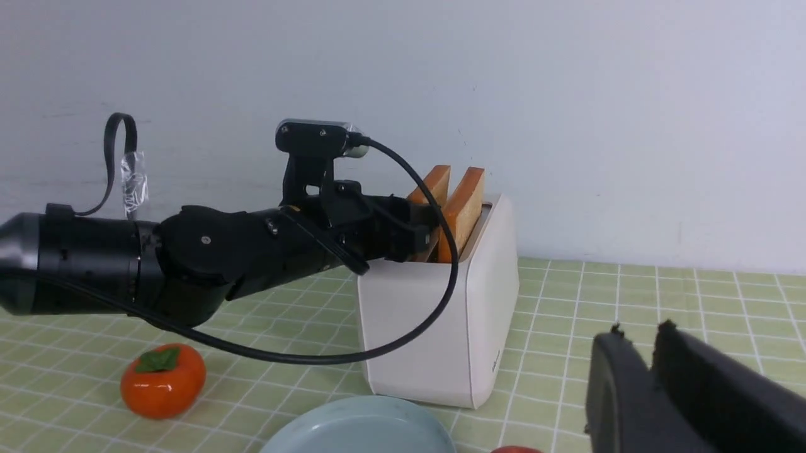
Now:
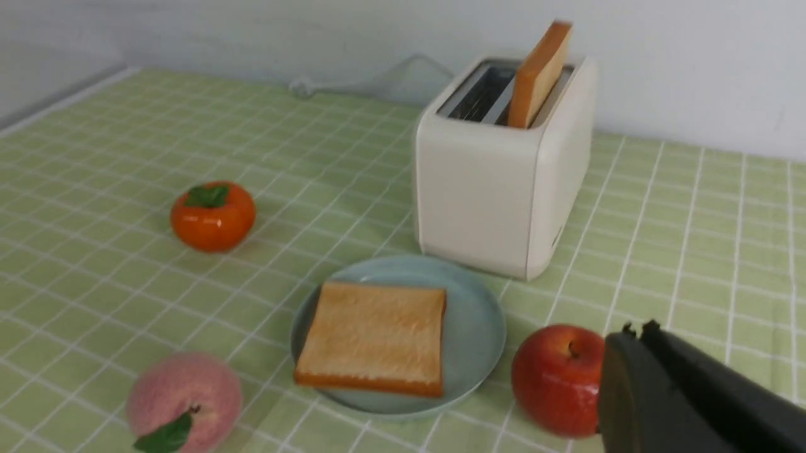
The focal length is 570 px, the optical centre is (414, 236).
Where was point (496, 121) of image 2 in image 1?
[428, 259]
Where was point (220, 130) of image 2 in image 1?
hidden
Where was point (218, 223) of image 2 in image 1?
[168, 387]
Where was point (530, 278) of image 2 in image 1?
[477, 406]
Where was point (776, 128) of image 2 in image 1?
[677, 242]
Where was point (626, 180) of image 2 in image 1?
[556, 302]
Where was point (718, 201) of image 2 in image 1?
[639, 312]
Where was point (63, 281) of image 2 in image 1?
out of view
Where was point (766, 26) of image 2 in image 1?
[648, 158]
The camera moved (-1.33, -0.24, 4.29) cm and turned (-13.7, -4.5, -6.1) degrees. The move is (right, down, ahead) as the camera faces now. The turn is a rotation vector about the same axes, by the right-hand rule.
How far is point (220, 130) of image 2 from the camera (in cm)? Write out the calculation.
In image 1: hidden, so can't triangulate
Estimated depth ~ 87.7 cm
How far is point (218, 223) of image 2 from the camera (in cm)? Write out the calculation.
In image 1: (168, 387)
Lens distortion: small
Corrected for the turn = (168, 387) rotated by (13.7, 4.5, 6.1) degrees = (219, 222)
Parallax in x = 219 - 218 = 1 px, too small to triangulate
Estimated depth ~ 59.2 cm
